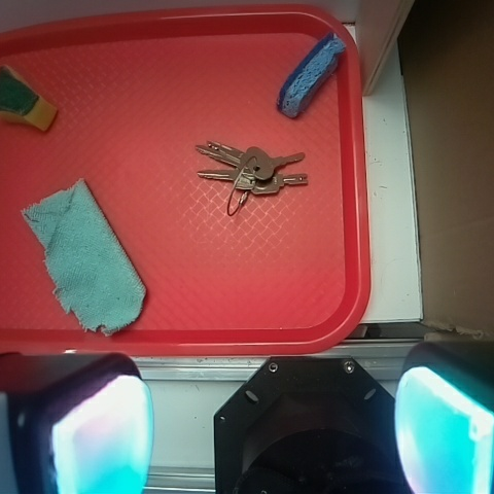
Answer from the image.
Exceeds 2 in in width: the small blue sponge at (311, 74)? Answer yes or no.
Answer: No.
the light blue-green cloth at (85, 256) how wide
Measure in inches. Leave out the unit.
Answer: 2.6
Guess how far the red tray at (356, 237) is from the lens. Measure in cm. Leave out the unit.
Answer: 27.8
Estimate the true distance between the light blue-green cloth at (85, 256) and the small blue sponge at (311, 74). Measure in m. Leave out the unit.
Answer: 0.242
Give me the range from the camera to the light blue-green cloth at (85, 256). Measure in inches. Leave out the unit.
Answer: 11.0
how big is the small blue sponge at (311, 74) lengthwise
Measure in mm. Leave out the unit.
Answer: 79
